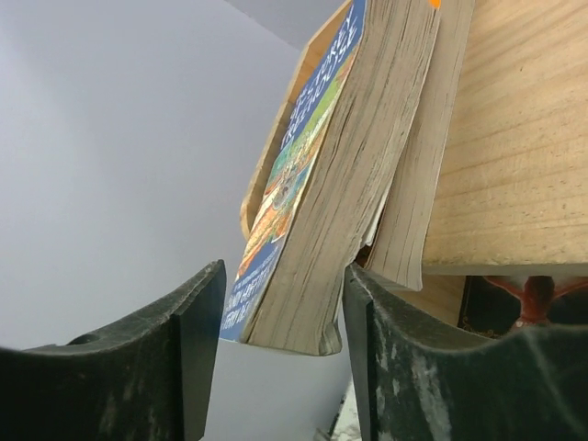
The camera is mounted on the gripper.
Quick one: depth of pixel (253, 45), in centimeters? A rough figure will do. Roughly 72 cm.
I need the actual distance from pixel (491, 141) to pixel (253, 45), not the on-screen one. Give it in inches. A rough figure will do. Roughly 26 in.
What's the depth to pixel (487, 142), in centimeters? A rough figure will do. Looks like 17 cm.
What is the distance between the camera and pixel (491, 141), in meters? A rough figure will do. Roughly 0.17 m from the viewpoint.
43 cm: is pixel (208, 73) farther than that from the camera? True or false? true
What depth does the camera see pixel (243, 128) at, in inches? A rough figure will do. Pixel (243, 128) sits about 28 in away.
